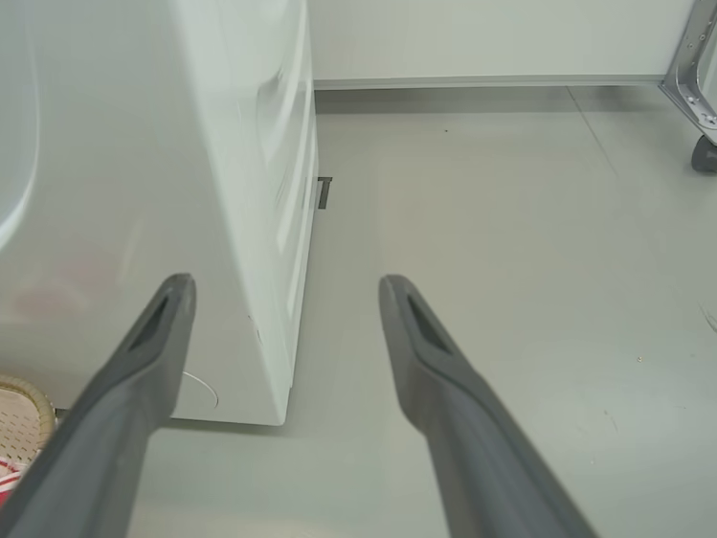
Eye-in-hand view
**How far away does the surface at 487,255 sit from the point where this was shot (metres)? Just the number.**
0.664

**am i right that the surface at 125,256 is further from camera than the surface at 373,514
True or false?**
False

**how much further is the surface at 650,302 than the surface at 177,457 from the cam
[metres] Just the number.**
0.171

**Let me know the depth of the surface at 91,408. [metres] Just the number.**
0.067

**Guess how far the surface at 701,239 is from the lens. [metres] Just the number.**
0.692

